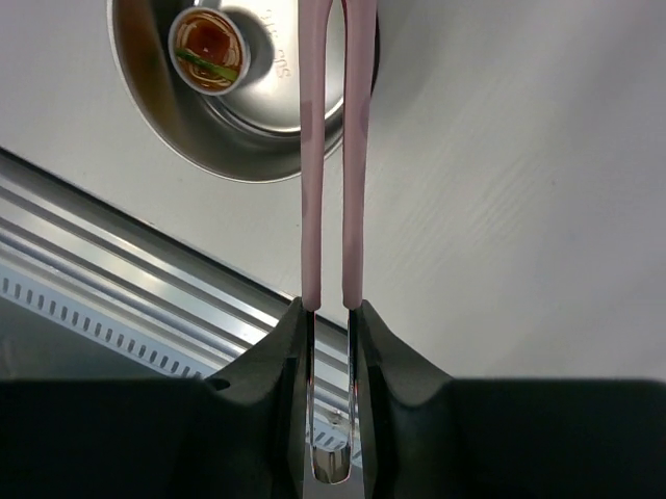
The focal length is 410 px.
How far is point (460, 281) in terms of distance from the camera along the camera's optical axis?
29.0 cm

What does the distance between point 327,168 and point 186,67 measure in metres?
0.098

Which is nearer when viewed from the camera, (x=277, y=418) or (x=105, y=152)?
(x=277, y=418)

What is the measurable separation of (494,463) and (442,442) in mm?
11

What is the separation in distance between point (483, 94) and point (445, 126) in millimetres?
26

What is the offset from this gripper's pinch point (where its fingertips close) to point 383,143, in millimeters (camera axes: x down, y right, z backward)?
(-87, 30, -100)

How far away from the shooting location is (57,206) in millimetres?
309

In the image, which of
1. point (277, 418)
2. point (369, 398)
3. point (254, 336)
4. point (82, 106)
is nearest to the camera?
point (277, 418)

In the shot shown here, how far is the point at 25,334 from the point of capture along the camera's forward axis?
388 millimetres

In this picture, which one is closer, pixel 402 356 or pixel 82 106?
pixel 402 356

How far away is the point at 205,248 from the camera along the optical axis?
12.13 inches

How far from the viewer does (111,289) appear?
34.2cm

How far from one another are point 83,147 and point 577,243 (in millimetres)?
339

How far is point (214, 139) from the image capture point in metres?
0.225

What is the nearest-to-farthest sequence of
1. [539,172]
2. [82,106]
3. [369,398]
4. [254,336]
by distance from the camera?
[369,398]
[539,172]
[82,106]
[254,336]

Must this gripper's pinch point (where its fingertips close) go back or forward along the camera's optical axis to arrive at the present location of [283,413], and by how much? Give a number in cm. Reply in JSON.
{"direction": "back", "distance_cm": 7.9}

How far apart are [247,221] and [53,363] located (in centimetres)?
28.2

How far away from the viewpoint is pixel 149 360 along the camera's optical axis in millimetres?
380

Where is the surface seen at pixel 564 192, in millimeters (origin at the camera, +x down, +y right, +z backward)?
(-37, 139, -248)

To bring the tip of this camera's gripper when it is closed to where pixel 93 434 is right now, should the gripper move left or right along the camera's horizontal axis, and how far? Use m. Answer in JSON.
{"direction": "left", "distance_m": 0.018}

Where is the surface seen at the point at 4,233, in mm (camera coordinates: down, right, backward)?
(-17, -271, -328)

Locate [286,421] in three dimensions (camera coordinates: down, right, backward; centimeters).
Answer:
(3.1, -0.9, -7.5)

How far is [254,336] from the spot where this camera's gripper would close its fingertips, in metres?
0.215

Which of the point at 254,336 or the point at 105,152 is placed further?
the point at 254,336

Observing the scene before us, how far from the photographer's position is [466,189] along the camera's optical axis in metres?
0.256

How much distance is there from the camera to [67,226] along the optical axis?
12.45 inches
